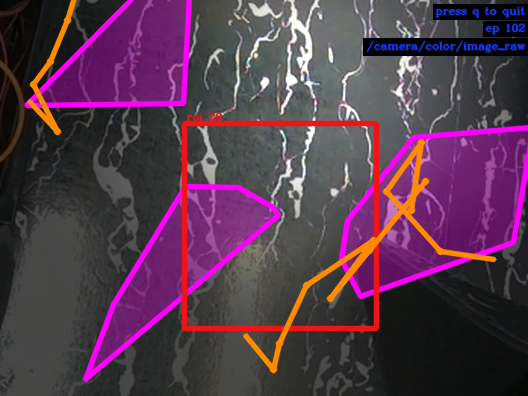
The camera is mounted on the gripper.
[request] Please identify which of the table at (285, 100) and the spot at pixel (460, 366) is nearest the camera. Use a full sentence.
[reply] Looking at the table at (285, 100) and the spot at pixel (460, 366), what sits nearer the lens is the spot at pixel (460, 366).
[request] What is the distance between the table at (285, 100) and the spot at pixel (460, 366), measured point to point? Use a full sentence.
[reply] The 3D distance between the table at (285, 100) and the spot at pixel (460, 366) comes to 31.8 cm.
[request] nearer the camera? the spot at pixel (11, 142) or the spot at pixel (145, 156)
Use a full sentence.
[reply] In the depth comparison of the spot at pixel (11, 142) and the spot at pixel (145, 156), the closer one is the spot at pixel (11, 142).
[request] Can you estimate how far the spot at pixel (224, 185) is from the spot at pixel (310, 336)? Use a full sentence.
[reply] The spot at pixel (224, 185) lies at a distance from the spot at pixel (310, 336) of about 12.0 cm.
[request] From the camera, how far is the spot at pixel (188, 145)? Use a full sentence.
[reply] From where the picture was taken, the spot at pixel (188, 145) is about 35.5 cm away.
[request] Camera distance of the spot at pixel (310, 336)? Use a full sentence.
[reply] Relative to the camera, the spot at pixel (310, 336) sits at a depth of 40.5 cm.
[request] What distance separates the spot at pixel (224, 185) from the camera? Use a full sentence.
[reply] The range from the camera to the spot at pixel (224, 185) is 36.9 cm.
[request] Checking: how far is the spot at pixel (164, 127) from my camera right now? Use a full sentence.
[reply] From the viewpoint of this photo, the spot at pixel (164, 127) is 34.7 cm away.
